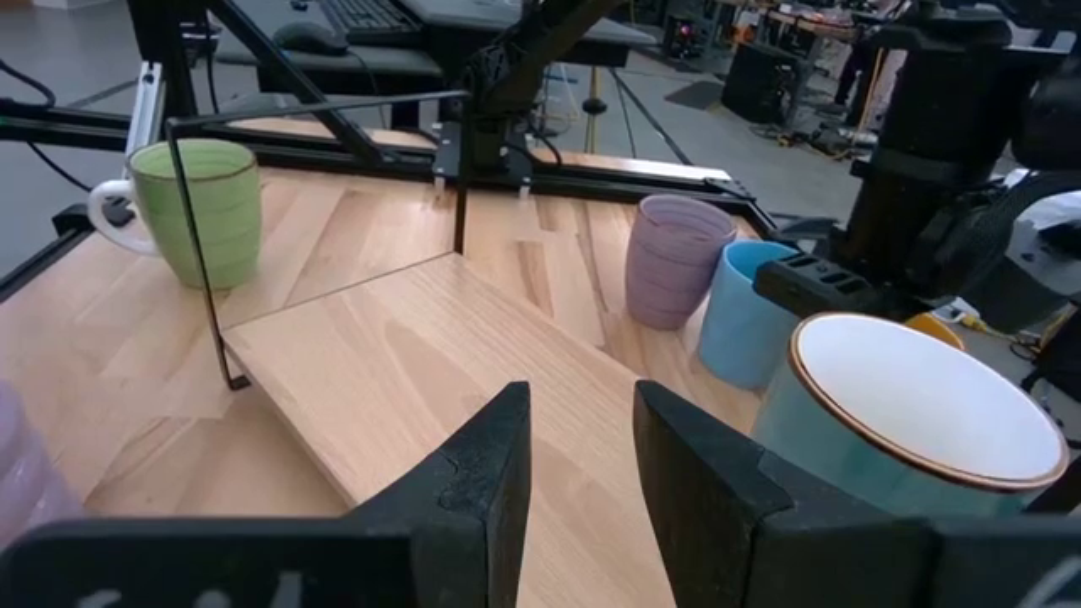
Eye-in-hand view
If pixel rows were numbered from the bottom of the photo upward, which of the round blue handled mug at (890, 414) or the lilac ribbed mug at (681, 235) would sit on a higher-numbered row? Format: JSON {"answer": "the lilac ribbed mug"}
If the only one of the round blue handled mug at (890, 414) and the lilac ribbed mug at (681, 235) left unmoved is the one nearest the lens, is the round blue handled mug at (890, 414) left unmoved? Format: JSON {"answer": "yes"}
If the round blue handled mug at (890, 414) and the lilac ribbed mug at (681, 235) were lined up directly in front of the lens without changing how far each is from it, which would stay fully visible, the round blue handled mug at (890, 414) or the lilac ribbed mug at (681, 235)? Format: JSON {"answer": "the round blue handled mug"}
